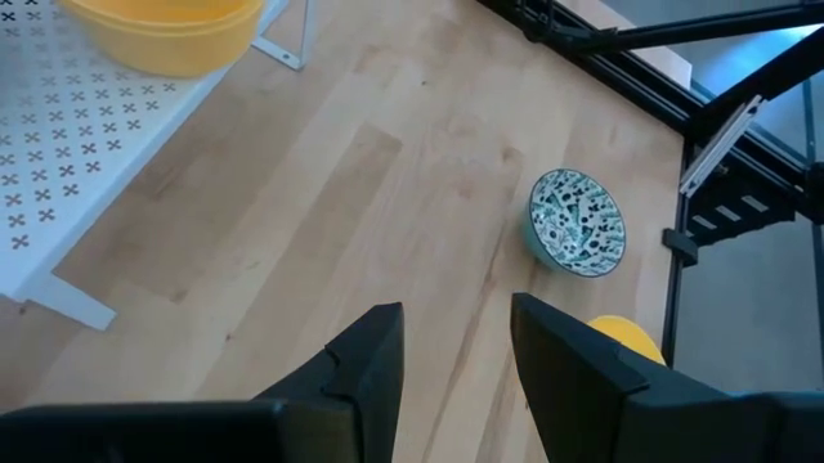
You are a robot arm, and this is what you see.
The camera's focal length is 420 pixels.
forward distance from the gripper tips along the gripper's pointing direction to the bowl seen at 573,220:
363 mm
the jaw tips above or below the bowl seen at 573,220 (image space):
below
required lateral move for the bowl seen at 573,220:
right
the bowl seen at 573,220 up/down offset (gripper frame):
92 mm down
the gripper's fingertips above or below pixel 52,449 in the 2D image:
above
